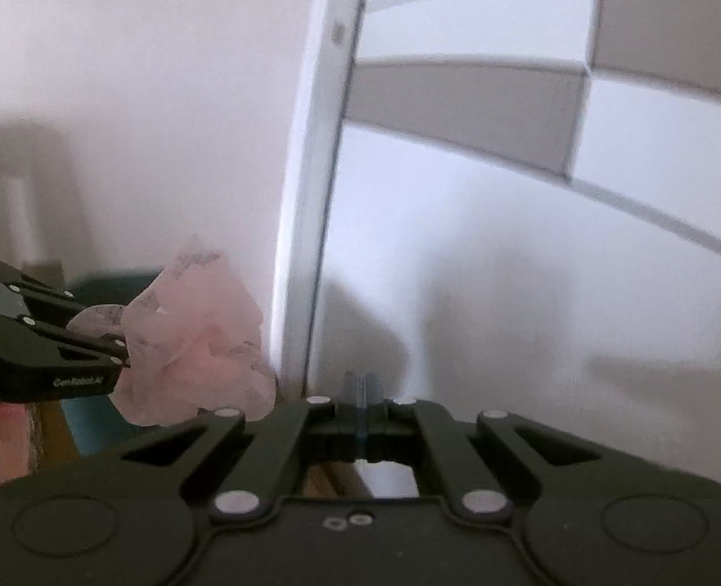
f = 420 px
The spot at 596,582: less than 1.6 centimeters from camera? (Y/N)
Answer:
N
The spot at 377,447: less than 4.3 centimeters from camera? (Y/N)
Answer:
N
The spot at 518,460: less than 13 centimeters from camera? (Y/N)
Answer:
Y
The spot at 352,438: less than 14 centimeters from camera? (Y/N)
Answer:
Y
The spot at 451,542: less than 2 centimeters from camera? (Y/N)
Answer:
N
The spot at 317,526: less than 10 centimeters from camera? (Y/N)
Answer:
Y
